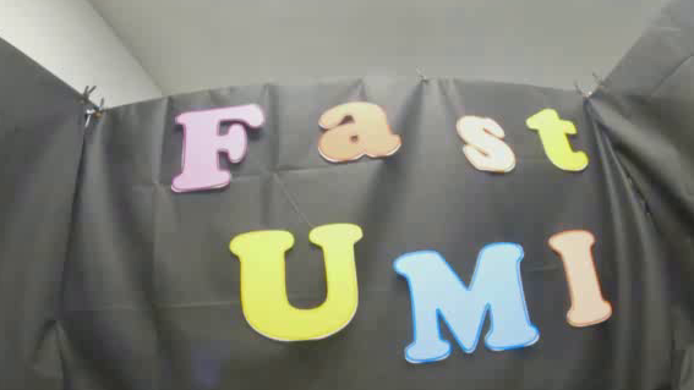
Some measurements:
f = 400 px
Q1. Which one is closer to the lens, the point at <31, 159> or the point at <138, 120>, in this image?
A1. the point at <31, 159>

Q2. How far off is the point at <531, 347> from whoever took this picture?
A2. 892 mm

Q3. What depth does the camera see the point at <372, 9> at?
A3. 2567 mm

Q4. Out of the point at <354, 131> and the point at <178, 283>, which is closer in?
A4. the point at <178, 283>

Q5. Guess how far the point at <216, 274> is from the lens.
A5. 984 mm

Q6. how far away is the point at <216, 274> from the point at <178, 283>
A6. 113 mm

